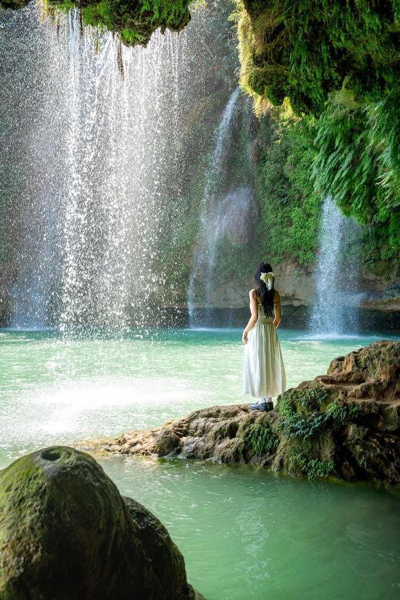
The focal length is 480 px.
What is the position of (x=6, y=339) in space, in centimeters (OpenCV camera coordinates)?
(-737, 149, 1834)

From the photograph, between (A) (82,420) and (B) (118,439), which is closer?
(B) (118,439)

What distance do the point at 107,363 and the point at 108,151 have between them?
52.4 ft

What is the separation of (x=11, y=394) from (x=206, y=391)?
11.4 ft

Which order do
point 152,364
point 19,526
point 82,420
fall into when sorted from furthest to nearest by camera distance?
point 152,364
point 82,420
point 19,526

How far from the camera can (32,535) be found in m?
1.95

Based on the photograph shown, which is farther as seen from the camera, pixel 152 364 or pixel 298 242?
pixel 298 242

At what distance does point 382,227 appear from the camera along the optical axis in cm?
1658

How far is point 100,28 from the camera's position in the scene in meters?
4.77

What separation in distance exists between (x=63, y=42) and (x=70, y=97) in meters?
2.72

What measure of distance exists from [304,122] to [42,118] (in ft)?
64.4

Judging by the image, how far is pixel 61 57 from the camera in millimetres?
27031

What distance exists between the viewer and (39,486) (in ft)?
6.72

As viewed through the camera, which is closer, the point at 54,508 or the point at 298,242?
the point at 54,508

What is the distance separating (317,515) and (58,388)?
6.42m

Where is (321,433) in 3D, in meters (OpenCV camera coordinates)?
(1.22, 1.34, 4.86)

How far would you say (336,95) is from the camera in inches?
284

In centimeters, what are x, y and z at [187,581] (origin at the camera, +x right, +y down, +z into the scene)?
(-7, 155, 265)

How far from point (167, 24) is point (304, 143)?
834 centimetres

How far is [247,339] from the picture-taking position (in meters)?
6.34

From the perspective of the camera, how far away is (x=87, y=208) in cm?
2564

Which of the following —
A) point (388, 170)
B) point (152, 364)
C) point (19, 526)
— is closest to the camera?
point (19, 526)

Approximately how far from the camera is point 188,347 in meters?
15.7
